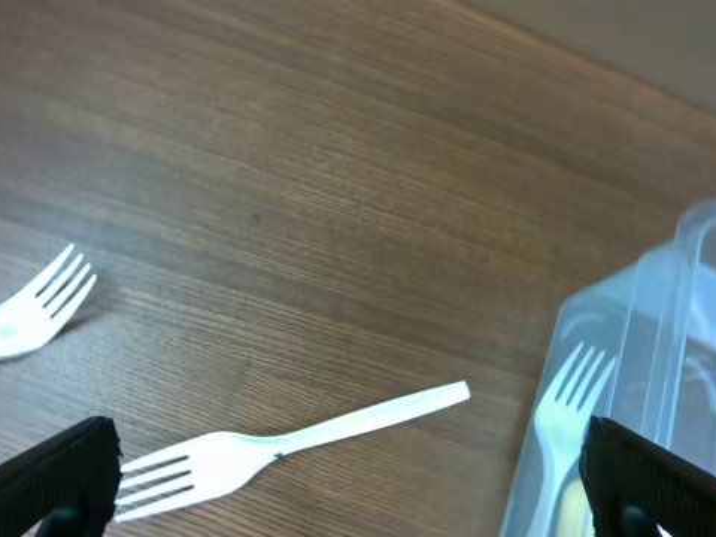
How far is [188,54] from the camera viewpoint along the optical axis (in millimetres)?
283

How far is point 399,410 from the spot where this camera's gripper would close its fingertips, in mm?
152

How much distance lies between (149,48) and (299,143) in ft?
0.343

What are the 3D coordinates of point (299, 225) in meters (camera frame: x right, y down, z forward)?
(-0.032, -0.023, 0.262)

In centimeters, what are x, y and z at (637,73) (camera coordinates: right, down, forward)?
(20.0, -13.9, 34.5)

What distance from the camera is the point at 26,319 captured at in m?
0.214

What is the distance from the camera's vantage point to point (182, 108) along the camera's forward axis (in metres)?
0.271

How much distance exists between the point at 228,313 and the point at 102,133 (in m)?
0.121

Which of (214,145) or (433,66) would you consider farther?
(433,66)

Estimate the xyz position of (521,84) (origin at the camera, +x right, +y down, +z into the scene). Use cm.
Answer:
(11.0, -12.4, 32.7)

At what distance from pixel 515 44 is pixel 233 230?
0.781ft

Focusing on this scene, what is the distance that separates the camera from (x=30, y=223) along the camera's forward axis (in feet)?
0.769

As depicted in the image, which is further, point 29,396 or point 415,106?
point 415,106

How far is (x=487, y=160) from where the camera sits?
30.1 cm

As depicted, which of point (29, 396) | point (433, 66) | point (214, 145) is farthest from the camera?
point (433, 66)

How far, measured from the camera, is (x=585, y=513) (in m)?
0.236

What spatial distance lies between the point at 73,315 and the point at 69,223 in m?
0.048

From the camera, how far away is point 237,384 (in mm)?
229

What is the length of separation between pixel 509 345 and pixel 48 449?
0.230 meters

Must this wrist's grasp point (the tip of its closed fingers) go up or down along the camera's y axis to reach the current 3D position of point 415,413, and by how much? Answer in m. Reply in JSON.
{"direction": "down", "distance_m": 0.039}

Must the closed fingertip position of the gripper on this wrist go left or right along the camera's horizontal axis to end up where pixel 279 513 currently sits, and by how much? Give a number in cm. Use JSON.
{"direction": "left", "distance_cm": 3.3}

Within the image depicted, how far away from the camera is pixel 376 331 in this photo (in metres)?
0.251

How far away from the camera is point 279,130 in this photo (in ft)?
0.914

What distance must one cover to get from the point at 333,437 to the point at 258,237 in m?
0.108

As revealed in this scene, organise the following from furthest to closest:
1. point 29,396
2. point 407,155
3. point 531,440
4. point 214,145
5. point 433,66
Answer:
1. point 433,66
2. point 407,155
3. point 214,145
4. point 531,440
5. point 29,396

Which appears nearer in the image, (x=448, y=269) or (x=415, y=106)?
(x=448, y=269)

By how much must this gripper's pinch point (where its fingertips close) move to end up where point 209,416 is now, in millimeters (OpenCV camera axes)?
(-66, 34, 126)
